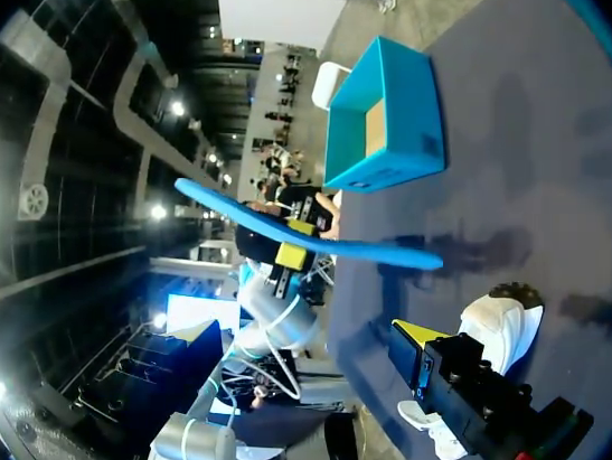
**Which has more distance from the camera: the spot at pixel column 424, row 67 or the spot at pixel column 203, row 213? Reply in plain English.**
Of the spot at pixel column 203, row 213 and the spot at pixel column 424, row 67, the one with the larger depth is the spot at pixel column 203, row 213.

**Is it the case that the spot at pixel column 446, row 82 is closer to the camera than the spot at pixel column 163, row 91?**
yes

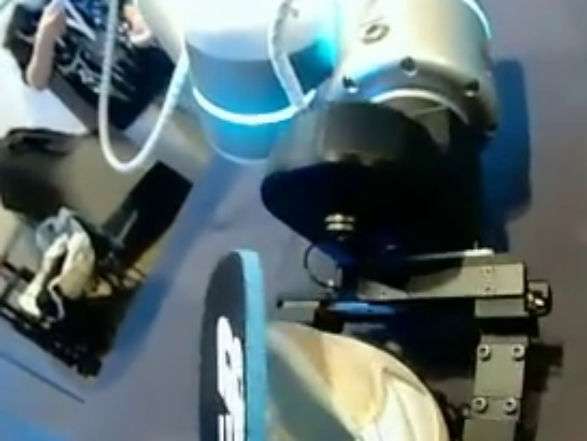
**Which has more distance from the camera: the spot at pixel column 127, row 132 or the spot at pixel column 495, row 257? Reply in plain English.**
Of the spot at pixel column 495, row 257 and the spot at pixel column 127, row 132, the one with the larger depth is the spot at pixel column 127, row 132.

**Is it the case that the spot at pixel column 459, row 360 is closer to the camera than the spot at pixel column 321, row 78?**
yes

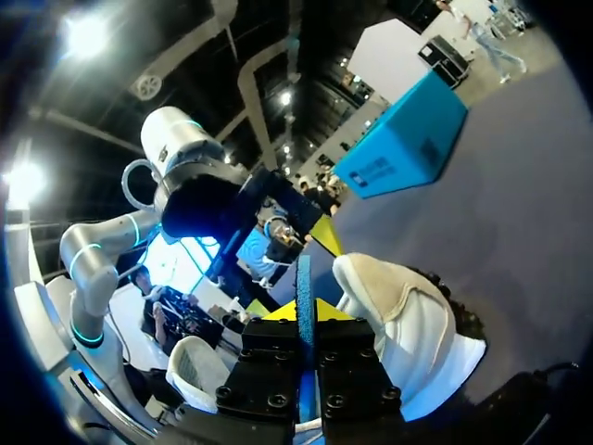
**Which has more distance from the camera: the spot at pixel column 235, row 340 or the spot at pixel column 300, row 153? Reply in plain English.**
Of the spot at pixel column 300, row 153 and the spot at pixel column 235, row 340, the one with the larger depth is the spot at pixel column 300, row 153.

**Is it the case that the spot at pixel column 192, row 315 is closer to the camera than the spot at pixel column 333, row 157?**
yes

